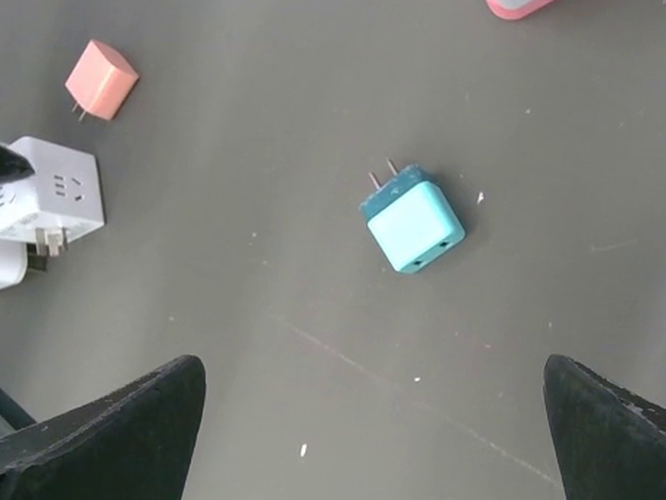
- Would a gripper moving from the teal plug to the white cube seen at column 58, row 199 need to go rightward in the frame?
(A) yes
(B) no
- (B)
- To slide the teal plug away from the white cube seen at column 58, row 199, which way should I push it, right or left, from the camera's view?
(A) left
(B) right
- (B)
